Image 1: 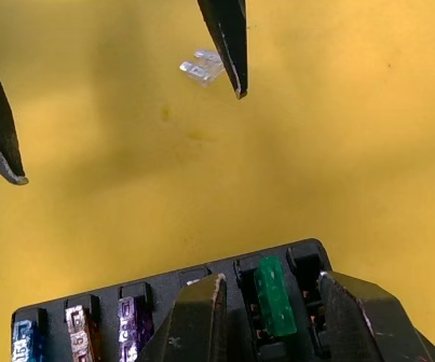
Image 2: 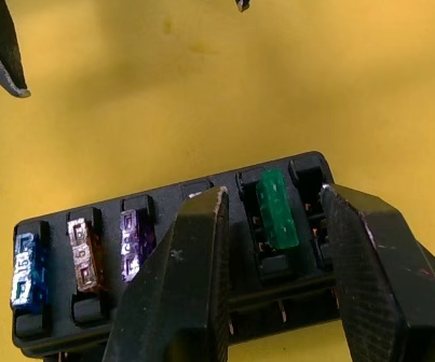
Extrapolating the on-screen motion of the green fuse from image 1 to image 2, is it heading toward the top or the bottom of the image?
The top.

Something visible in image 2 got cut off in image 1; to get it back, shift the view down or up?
Down.

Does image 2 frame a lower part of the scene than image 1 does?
Yes.

